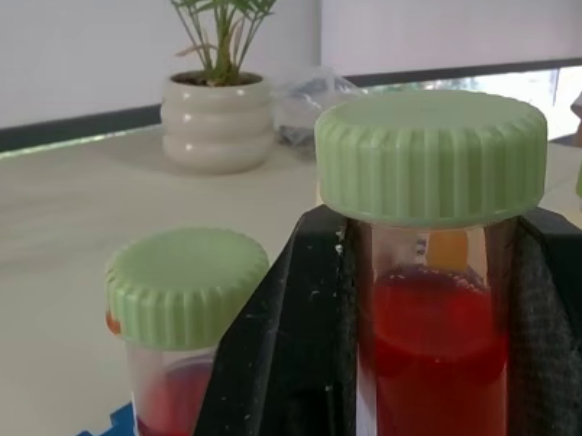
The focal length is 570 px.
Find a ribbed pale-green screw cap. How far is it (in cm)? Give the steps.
Pixel: (439, 160)
Edge pixels: (317, 158), (545, 158)
Size in pixels = 545 − 317 = 228 px
Real size ≈ 3.0 cm
Distance = focal length × real size / size in pixels = 570 × 3.0 / 228 = 7.5 cm
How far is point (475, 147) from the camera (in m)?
0.069
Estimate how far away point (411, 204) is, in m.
0.070
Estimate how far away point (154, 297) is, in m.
0.114
